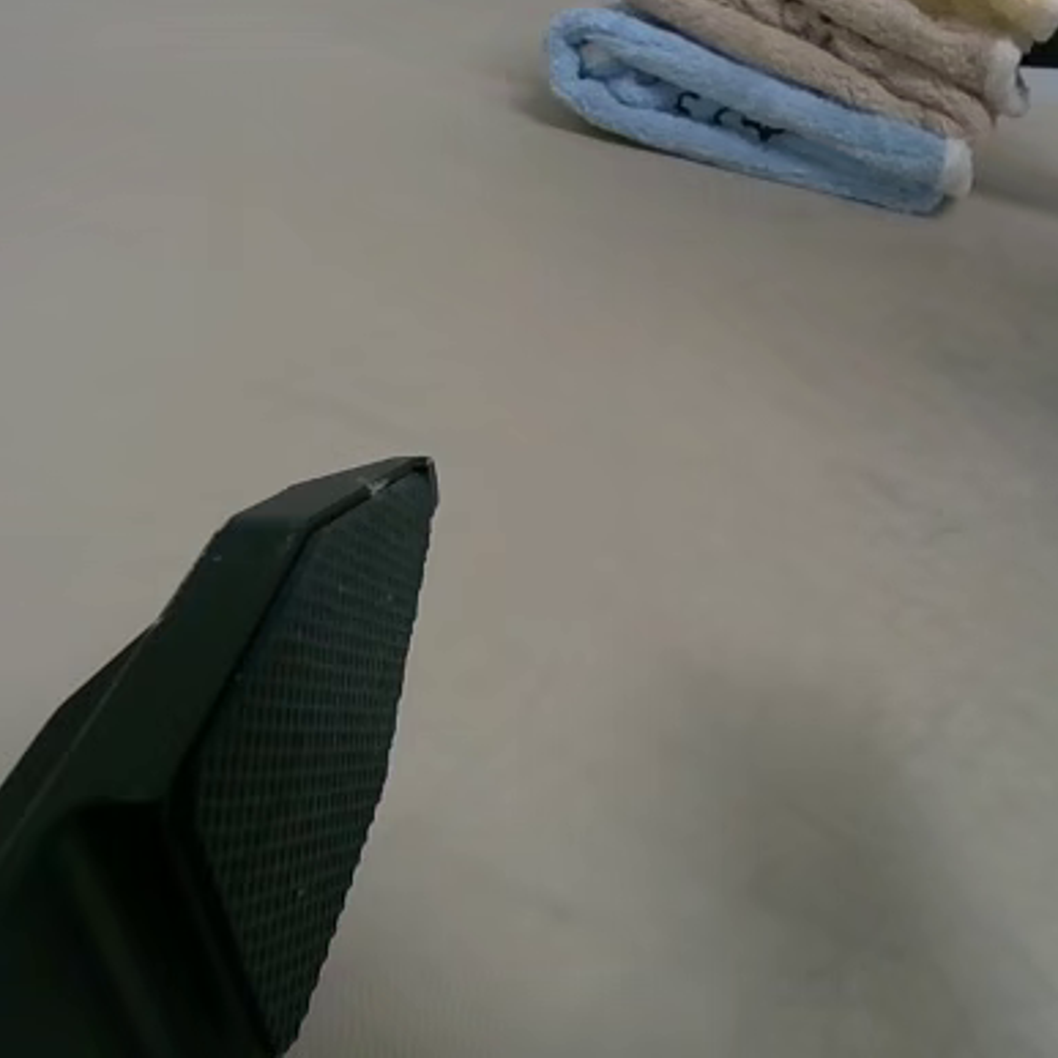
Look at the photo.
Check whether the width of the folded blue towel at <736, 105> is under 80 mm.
yep
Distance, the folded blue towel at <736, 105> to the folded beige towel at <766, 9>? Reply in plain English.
That's roughly 32 mm.
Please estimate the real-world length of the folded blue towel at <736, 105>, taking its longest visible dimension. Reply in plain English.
Probably 144 mm.
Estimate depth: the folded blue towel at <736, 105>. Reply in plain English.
Roughly 358 mm.
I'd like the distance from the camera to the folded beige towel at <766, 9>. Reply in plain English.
I'd say 342 mm.
